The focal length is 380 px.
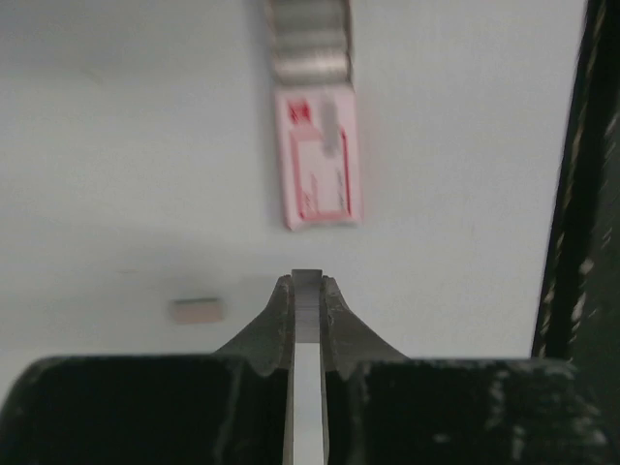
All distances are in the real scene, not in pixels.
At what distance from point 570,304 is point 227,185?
0.664 feet

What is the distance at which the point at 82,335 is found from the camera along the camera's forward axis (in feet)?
0.705

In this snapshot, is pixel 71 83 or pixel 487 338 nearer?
pixel 71 83

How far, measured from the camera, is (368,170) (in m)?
0.198

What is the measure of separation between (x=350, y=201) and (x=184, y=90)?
10.0 cm

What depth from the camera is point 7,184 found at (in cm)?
19.7

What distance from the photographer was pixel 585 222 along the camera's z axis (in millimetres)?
203

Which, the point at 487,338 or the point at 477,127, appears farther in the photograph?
the point at 487,338

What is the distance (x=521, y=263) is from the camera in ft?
0.682

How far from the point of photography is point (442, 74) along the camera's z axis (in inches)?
7.40

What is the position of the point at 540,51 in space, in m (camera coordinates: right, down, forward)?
(0.113, -0.091, 0.186)

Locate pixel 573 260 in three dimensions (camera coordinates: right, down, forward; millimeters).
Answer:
(144, 14, 207)

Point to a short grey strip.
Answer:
[307,291]

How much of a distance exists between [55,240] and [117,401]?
0.207m

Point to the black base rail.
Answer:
(581, 242)

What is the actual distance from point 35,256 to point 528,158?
27.0 cm

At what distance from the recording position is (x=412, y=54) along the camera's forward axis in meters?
0.186

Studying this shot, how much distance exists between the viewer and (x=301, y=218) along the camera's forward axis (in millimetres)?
193
